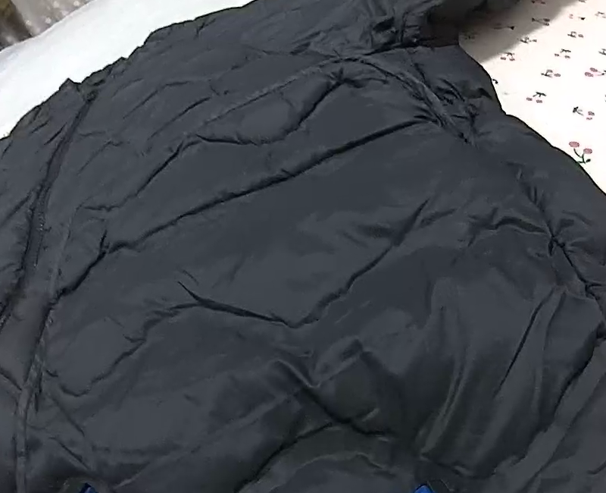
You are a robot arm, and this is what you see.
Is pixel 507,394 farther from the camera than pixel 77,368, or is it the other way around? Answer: Pixel 77,368
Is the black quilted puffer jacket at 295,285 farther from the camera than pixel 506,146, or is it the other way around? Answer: Pixel 506,146
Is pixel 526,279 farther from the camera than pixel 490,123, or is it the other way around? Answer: Pixel 490,123
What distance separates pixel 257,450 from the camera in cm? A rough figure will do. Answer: 12 cm
